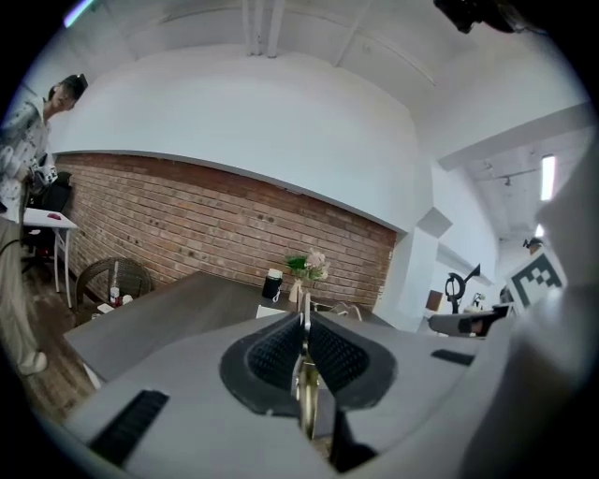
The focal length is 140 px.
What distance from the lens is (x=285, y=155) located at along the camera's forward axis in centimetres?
79.5

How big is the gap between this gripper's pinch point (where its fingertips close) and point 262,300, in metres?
0.67

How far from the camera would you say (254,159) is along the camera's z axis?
754 millimetres

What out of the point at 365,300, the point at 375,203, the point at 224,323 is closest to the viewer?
the point at 224,323

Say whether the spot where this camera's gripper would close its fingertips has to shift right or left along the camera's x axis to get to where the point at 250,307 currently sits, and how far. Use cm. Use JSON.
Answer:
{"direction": "left", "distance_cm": 24.1}

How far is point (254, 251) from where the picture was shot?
88.0 cm

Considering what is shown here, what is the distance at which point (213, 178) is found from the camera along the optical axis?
82.4 centimetres

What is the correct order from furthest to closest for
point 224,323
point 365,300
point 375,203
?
point 365,300
point 375,203
point 224,323

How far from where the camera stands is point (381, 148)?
0.96 meters

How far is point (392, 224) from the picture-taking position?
97.8 cm

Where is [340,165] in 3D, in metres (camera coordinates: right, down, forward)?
(0.257, -0.508, 0.871)

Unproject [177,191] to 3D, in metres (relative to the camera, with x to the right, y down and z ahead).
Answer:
(-0.868, -0.340, 0.762)

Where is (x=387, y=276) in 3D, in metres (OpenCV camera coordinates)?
(0.753, 0.321, 1.108)

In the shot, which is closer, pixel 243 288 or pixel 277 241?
pixel 243 288

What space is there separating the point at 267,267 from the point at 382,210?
35.68 inches

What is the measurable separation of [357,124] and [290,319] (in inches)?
54.30

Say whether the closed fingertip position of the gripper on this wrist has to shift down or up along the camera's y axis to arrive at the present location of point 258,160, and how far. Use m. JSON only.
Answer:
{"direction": "up", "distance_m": 0.532}

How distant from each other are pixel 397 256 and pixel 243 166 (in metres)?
1.34

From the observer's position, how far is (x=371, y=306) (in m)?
1.07

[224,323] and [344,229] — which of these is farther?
[344,229]

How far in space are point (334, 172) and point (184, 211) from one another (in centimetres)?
103.6

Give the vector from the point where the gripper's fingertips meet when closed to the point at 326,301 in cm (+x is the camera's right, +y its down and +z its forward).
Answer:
(15.7, 37.3, 80.8)

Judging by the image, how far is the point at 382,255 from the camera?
1104 millimetres

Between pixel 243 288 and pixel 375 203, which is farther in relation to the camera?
pixel 375 203

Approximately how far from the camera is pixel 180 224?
769 mm

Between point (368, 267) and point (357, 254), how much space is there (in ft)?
0.52

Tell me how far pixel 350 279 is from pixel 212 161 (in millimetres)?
1239
